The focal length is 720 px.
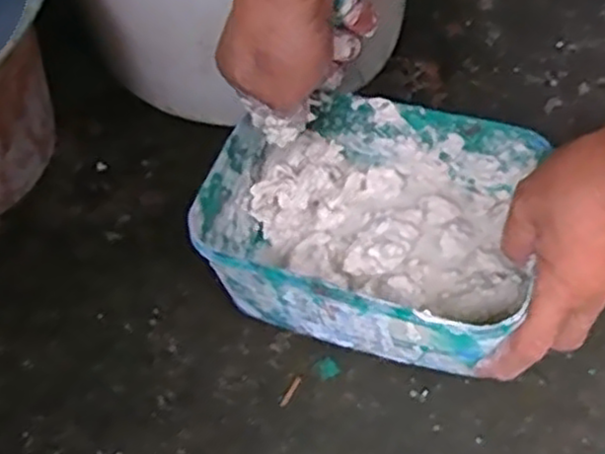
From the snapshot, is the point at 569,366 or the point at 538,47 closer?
the point at 569,366

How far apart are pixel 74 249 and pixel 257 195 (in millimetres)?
155

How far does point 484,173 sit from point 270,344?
175 mm

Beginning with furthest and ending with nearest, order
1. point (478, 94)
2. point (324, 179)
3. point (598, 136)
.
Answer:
point (478, 94), point (324, 179), point (598, 136)

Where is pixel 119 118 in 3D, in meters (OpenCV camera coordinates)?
(-0.147, -0.088, 0.607)

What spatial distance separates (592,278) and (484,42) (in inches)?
13.18

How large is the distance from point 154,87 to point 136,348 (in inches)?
8.24

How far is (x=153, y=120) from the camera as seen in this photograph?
0.603m

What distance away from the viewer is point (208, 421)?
0.438 m

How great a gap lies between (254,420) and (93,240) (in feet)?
0.631

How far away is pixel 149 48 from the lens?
0.528 meters

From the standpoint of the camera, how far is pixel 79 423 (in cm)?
44.9

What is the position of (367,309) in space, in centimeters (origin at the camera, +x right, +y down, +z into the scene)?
(3.4, 4.3, 37.7)

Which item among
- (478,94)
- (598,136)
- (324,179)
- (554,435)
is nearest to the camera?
(598,136)

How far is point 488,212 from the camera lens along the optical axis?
17.99 inches

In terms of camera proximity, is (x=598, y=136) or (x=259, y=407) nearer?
(x=598, y=136)

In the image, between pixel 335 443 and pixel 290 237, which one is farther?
pixel 290 237

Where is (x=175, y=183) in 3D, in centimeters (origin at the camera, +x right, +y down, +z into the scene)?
(-9.4, -3.3, 55.5)

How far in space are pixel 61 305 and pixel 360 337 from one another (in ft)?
0.709

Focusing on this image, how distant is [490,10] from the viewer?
2.100 ft

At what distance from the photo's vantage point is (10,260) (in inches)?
21.30

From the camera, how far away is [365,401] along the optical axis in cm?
43.2

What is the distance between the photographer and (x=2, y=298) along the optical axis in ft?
1.702
